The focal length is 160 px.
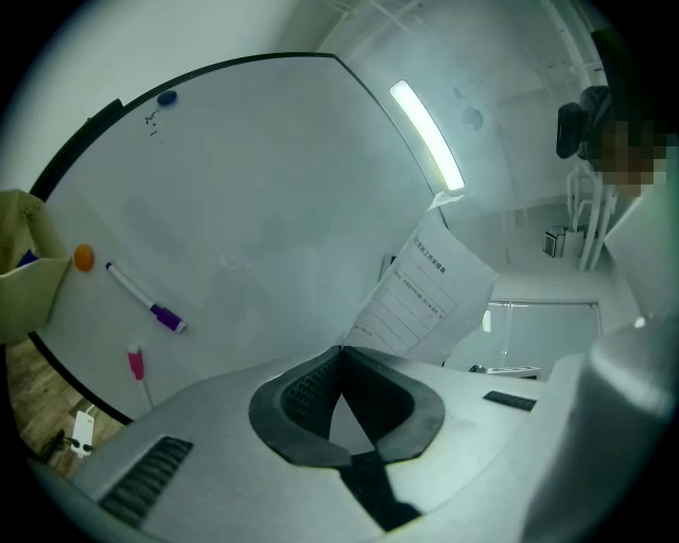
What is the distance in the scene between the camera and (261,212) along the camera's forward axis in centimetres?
18.6

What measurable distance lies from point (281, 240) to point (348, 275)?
12.4 centimetres

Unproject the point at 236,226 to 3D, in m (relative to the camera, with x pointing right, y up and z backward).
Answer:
(-0.124, 0.052, -0.169)

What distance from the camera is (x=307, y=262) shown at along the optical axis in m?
0.23

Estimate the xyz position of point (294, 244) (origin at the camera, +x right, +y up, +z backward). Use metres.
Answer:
(-0.062, 0.035, -0.214)

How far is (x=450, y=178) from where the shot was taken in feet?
4.35

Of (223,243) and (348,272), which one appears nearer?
(223,243)

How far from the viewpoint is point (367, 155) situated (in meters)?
0.30

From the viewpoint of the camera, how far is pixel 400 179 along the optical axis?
371 millimetres

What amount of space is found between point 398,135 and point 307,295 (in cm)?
52.7

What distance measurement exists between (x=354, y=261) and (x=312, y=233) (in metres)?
0.09

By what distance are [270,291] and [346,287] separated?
124mm

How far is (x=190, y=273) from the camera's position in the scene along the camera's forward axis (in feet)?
0.45

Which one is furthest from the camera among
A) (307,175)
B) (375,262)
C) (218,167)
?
(375,262)

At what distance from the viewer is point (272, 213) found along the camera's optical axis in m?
0.20

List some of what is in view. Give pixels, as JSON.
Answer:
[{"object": "printed sheet", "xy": [430, 292]}]

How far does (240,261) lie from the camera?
0.17m
